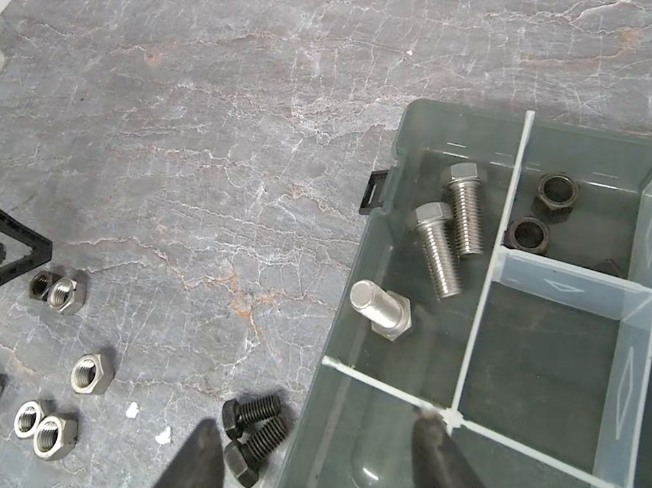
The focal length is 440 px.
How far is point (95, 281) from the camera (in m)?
0.341
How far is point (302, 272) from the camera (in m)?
0.290
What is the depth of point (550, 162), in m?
0.250
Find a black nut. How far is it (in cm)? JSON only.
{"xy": [554, 200], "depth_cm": 25.4}
